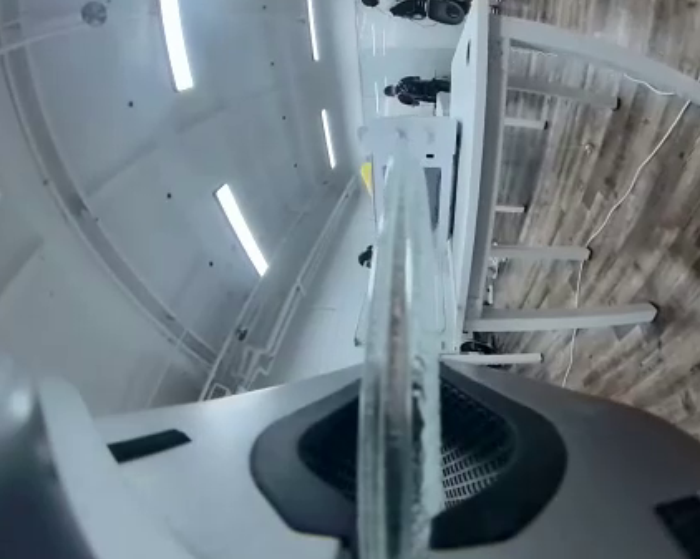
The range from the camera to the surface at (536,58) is 1.00 m.
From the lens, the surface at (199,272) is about 3.21 m away.
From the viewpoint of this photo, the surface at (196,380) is 2.95 m away.
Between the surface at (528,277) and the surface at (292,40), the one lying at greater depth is the surface at (292,40).
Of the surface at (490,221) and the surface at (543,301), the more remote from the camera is the surface at (543,301).
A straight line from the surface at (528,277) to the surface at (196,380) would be 3.72 m long.
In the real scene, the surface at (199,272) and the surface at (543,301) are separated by 3.72 m, point to point.
